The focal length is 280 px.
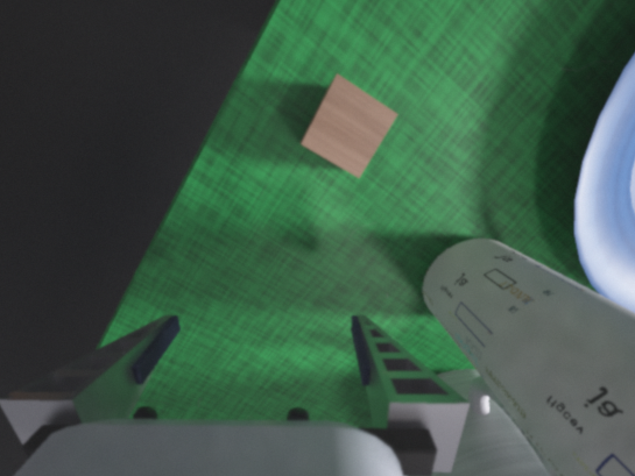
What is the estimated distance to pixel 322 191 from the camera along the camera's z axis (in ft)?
0.460

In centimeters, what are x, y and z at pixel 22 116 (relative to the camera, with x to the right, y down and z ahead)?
(-95.6, -39.0, 87.5)

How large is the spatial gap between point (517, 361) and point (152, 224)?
1164 millimetres

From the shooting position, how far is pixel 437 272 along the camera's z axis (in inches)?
5.76

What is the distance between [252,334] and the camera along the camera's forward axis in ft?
0.547

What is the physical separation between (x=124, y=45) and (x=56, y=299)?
1011 mm

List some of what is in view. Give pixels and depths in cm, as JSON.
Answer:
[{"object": "can", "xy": [570, 377], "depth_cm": 7.8}, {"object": "block", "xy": [347, 126], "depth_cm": 10.6}, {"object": "mug", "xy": [494, 473], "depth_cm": 13.3}]

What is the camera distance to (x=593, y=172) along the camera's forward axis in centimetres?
12.9

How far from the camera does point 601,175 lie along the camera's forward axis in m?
0.132

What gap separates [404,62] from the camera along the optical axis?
0.407ft

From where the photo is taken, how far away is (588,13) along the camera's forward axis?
0.406 feet

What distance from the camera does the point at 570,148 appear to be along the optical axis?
0.142 m

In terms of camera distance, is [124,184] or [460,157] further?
[124,184]

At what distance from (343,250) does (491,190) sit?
8.1cm

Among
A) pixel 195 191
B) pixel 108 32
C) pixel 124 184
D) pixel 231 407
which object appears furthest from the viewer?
pixel 124 184

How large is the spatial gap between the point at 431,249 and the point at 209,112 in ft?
3.161

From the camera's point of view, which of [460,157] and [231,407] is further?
[231,407]

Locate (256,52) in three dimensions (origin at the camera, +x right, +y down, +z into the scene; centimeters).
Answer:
(-2.6, -7.7, 11.8)
